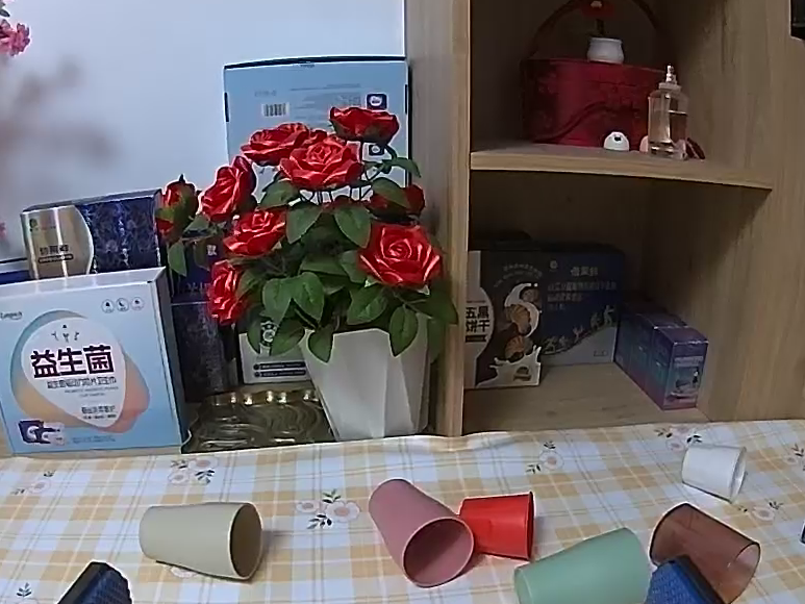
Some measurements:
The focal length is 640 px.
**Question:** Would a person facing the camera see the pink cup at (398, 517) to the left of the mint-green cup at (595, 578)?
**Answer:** No.

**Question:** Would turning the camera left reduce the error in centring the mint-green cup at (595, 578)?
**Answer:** No.

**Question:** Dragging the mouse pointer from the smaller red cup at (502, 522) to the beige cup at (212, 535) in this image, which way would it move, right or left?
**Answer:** Left.

